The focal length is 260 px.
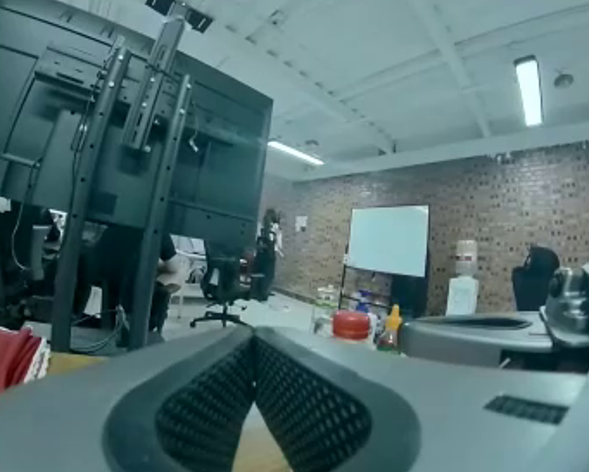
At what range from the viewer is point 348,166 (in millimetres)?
4968

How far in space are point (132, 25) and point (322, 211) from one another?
447.0 centimetres

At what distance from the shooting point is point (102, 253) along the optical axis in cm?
122.9

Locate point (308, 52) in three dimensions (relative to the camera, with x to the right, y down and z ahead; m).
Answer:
(0.200, -1.901, 2.345)

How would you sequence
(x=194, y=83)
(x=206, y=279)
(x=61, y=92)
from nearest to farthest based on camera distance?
(x=61, y=92) → (x=194, y=83) → (x=206, y=279)

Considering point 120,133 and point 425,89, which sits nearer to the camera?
point 120,133

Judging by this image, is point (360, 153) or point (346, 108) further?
point (360, 153)

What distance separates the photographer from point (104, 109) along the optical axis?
53.4 centimetres

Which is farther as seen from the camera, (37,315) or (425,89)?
(425,89)

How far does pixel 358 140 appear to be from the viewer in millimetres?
4488

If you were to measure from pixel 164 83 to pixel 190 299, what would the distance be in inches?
135.45

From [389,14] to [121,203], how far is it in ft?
8.173

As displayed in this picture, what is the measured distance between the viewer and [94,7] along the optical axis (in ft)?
4.884

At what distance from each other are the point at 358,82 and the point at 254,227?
8.765ft

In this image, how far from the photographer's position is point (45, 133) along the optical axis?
51.3cm

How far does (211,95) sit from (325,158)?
461.1 cm

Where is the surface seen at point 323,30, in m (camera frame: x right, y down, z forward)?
(0.340, -1.900, 2.009)

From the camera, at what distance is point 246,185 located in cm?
104.5

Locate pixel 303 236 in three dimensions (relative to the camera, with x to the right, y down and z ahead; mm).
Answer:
(186, 3, 5622)

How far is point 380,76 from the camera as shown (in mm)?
2647

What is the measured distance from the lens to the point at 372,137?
3.902m

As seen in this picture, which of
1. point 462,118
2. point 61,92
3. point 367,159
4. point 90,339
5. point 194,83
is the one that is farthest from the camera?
point 367,159

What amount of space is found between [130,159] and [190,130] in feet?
0.730
